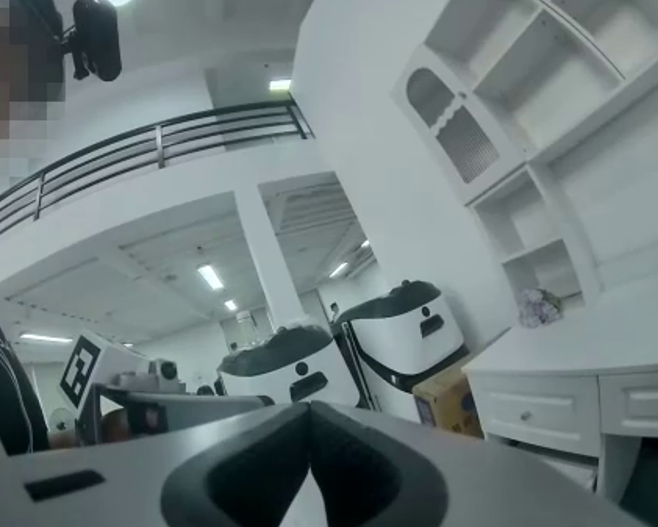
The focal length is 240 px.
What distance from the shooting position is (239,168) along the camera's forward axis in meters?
1.975

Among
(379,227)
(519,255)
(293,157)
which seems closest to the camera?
(519,255)

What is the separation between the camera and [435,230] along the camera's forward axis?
54.44 inches

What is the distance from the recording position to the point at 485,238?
0.840 m

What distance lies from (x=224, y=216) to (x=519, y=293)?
264.9cm

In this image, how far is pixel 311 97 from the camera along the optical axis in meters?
2.264

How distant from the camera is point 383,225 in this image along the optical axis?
184.1 cm

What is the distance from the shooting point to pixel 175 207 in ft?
5.644

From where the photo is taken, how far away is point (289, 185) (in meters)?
2.211

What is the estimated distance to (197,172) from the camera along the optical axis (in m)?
1.838

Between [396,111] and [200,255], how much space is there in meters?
2.831

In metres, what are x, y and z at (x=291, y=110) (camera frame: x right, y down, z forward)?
(-0.438, -1.925, 2.699)

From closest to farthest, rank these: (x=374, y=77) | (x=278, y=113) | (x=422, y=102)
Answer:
1. (x=422, y=102)
2. (x=374, y=77)
3. (x=278, y=113)

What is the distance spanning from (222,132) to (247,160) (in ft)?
2.446

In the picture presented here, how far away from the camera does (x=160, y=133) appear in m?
2.077

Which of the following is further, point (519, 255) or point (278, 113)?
point (278, 113)

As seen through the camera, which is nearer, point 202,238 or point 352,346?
point 352,346

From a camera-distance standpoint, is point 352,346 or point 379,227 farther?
point 379,227

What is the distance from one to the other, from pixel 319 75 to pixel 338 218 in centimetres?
204.7

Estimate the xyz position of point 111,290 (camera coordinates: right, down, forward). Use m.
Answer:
(-3.102, 0.306, 2.588)

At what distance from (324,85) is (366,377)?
2447mm

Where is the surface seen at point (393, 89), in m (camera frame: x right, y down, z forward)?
(0.312, -0.830, 1.000)

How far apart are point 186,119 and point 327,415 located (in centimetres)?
322.3
